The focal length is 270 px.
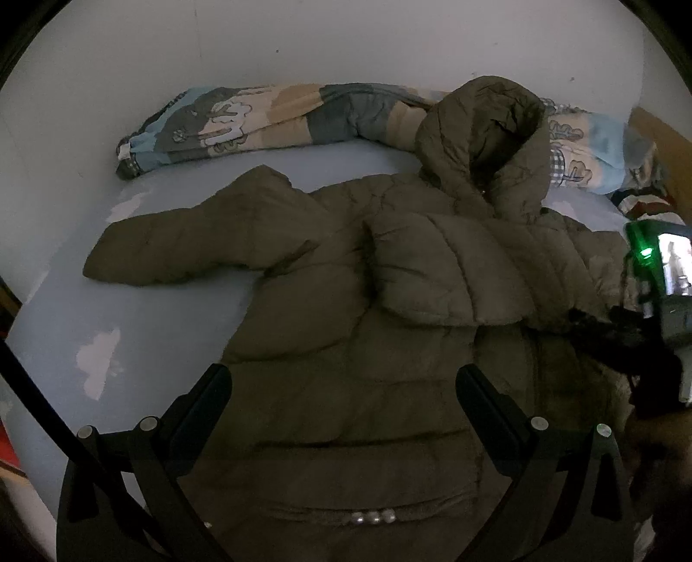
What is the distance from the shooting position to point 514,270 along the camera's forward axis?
0.203 metres

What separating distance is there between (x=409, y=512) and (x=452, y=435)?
5.6 centimetres

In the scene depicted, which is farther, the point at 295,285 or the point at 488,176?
the point at 488,176

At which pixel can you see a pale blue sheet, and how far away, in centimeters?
(129, 328), 23.8 centimeters

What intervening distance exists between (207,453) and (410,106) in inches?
26.06

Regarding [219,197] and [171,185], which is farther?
[171,185]

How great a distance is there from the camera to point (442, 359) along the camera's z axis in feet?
0.573

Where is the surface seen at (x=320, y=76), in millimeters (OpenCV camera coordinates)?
(-94, -798, 768)

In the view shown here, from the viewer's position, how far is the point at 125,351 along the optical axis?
0.715 ft

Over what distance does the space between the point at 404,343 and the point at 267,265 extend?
0.445 feet

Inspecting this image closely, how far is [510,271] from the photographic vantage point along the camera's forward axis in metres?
0.200

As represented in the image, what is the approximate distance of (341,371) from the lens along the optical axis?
0.175 meters

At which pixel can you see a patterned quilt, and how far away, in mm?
(268, 116), 501 mm

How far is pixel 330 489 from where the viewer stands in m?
0.124

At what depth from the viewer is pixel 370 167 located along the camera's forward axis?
0.465 meters

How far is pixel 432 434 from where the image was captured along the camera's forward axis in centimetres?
14.3

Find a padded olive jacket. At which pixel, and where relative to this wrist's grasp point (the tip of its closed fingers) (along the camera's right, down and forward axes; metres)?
[368, 302], offset (0.018, -0.023, 0.080)

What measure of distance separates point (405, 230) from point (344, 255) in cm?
6.4

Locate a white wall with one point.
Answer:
(302, 39)

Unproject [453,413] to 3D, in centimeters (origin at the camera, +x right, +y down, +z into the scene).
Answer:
(7.1, 8.2, 15.1)

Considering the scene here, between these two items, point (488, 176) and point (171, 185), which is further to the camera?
point (171, 185)
